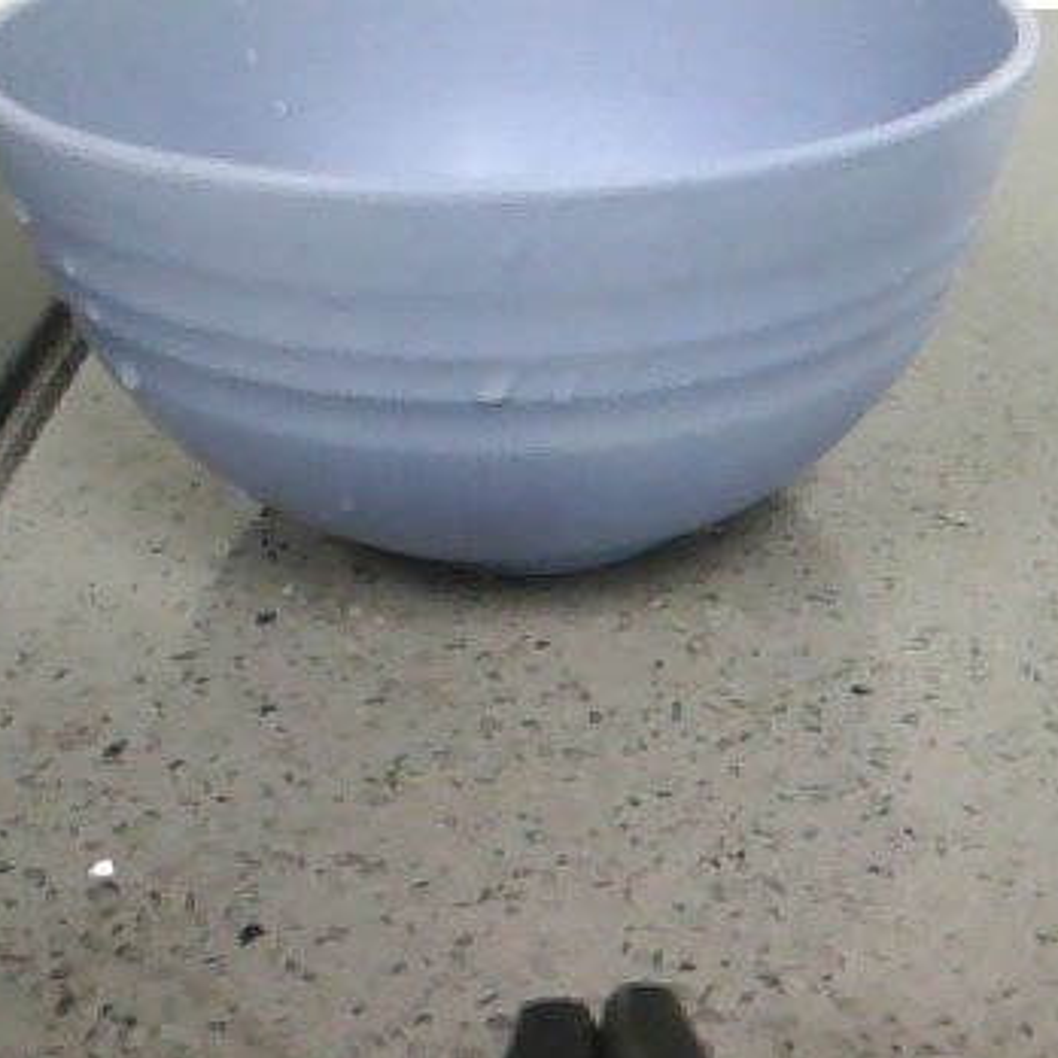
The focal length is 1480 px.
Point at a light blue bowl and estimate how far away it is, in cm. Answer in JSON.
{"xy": [512, 338], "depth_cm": 16.1}
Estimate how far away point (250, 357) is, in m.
0.174
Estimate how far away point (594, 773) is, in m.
0.198
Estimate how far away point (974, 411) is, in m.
0.281
